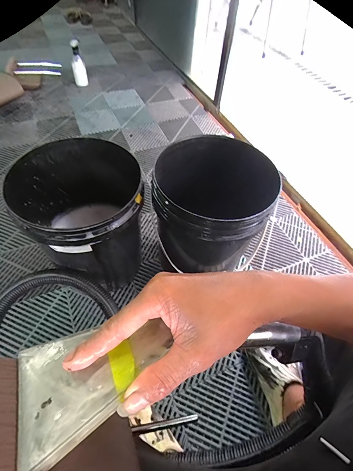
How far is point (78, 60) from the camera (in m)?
1.429
